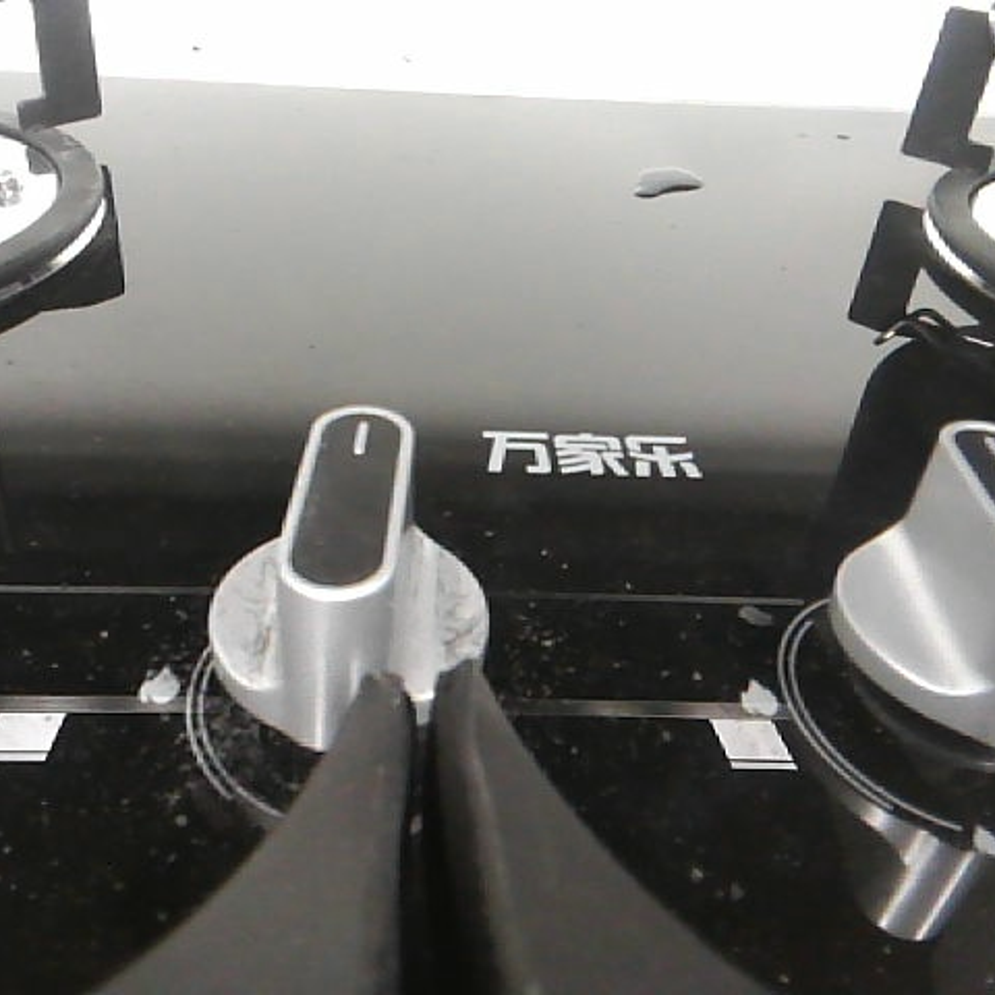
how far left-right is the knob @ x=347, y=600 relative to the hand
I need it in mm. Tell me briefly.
Roughly 9 millimetres left for the knob @ x=347, y=600.
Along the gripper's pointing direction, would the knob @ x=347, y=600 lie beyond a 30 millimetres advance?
No
